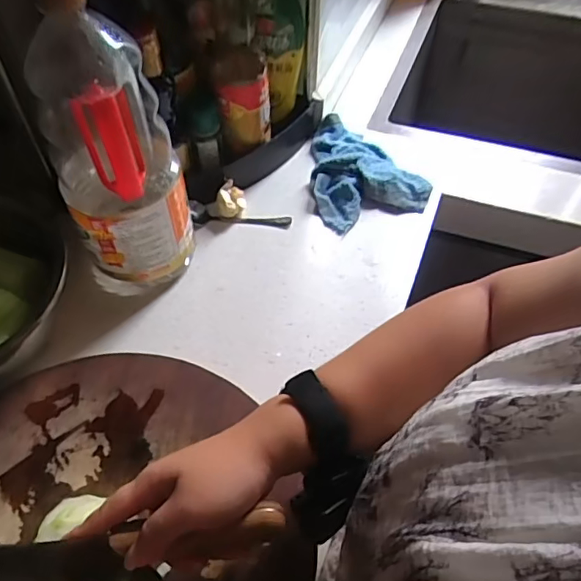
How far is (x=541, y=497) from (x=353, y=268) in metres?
0.436

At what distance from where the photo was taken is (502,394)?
24.9cm

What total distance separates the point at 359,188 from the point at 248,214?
139 millimetres

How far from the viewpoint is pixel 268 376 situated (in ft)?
1.732

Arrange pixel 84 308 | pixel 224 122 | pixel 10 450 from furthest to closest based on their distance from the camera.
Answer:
1. pixel 224 122
2. pixel 84 308
3. pixel 10 450

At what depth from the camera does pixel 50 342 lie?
1.804ft

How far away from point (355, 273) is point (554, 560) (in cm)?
45.8

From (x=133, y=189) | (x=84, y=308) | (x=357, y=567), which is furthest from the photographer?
(x=84, y=308)

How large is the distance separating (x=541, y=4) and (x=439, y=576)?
3.337 feet

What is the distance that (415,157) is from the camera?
754 millimetres

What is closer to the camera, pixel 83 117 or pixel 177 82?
pixel 83 117

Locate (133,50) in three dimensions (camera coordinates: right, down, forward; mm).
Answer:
(-129, -190, 460)

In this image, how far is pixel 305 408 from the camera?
330mm

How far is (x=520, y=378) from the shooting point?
258 millimetres

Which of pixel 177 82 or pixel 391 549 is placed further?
pixel 177 82

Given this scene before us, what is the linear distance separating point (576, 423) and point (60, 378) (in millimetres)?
429

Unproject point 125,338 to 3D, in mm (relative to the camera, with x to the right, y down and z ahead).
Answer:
(-180, 54, 558)

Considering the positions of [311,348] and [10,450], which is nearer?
[10,450]

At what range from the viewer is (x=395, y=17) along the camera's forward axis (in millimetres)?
915

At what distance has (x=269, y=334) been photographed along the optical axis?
0.560m

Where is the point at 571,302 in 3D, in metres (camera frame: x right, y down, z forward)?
(0.152, 0.009, 0.299)

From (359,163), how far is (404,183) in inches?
2.40

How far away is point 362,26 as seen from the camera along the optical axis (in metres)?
0.889
